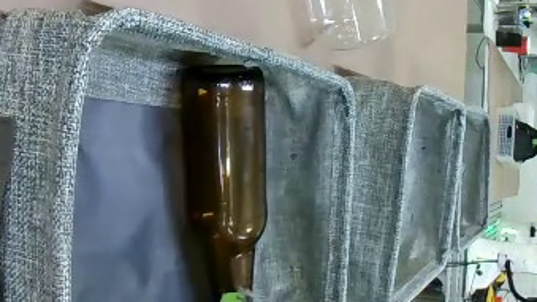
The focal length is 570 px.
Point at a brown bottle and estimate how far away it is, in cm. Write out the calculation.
Pixel: (222, 95)
Opposite edges: (187, 180), (265, 178)
Size in pixels = √((265 - 187)² + (180 - 178)²) = 78 px
Actual size ≈ 5.3 cm
Distance = focal length × actual size / size in pixels = 570 × 5.3 / 78 = 38.7 cm
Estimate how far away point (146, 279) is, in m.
0.356
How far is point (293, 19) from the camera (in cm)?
52.0
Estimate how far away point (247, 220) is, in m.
0.386
